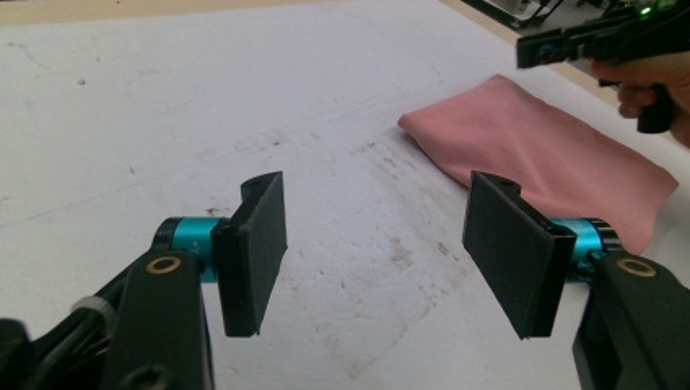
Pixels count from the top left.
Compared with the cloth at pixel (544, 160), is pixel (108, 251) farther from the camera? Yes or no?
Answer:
no
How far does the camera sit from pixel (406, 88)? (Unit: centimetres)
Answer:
35.7 cm
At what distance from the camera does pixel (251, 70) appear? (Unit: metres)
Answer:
0.315 m
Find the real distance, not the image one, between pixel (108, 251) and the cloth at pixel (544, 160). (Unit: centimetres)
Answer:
32.9 cm
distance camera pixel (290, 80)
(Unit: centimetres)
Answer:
31.8 cm
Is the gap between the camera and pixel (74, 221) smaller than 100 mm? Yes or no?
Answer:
no
